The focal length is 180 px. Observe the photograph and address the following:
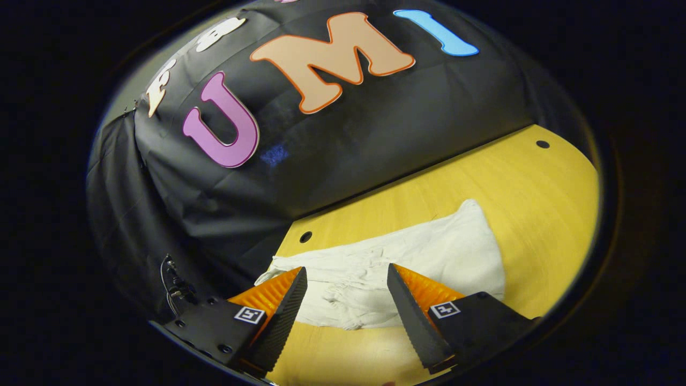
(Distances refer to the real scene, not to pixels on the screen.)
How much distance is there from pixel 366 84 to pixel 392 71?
9.1 cm

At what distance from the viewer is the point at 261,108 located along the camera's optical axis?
39.3 cm

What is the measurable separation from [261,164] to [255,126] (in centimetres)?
14.7

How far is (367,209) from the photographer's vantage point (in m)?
0.531

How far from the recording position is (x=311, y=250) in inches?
19.46

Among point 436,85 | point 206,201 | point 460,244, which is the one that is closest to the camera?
point 460,244

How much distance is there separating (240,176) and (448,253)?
0.666m

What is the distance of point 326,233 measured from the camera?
0.533 meters

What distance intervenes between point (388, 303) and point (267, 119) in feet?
1.891

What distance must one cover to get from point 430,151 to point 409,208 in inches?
9.25

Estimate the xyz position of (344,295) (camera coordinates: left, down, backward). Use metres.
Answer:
(-0.001, 0.216, -0.286)

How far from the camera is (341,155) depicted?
0.505 meters

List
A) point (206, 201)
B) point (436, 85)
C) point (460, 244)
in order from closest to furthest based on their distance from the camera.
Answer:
point (460, 244), point (436, 85), point (206, 201)

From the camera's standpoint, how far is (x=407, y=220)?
39.3 centimetres

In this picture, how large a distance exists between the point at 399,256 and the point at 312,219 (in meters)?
0.431

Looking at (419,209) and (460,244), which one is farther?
(419,209)

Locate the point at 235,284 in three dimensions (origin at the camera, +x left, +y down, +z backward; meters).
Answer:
(0.523, 0.477, -0.609)

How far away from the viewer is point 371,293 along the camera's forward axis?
0.263 m

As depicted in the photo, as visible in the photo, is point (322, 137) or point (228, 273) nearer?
point (322, 137)

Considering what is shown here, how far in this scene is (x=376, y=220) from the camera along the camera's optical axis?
465 millimetres

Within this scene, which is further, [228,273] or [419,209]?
[228,273]

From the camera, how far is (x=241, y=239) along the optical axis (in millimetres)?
688

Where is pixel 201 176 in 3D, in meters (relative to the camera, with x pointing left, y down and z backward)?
(0.562, -0.093, -0.506)
